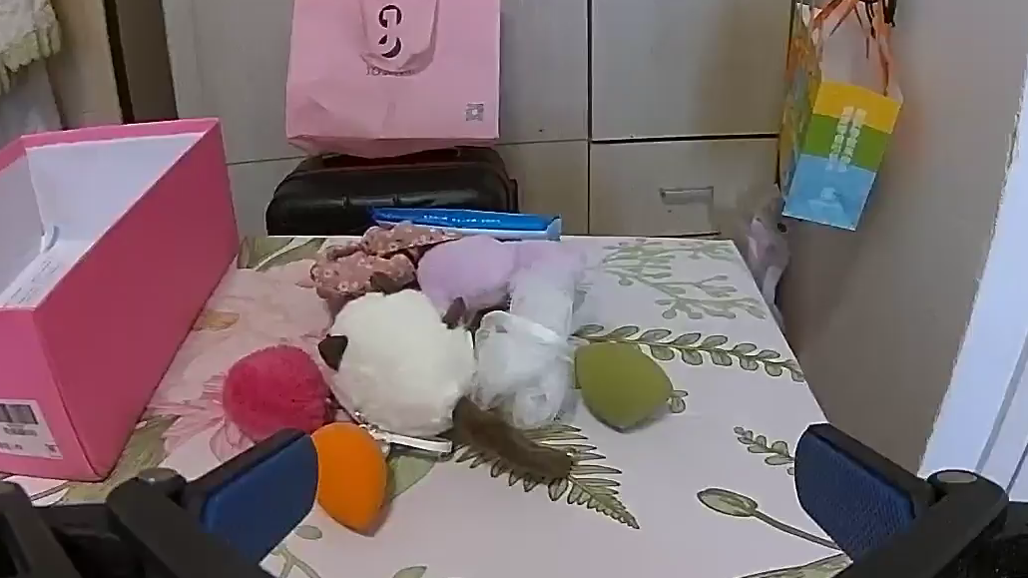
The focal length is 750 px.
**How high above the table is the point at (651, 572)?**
0.0 cm

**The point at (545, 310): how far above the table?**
5.6 cm

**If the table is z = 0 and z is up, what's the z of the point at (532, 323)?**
5.4 cm

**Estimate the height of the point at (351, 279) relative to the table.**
4.6 cm

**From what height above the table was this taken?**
25.5 cm

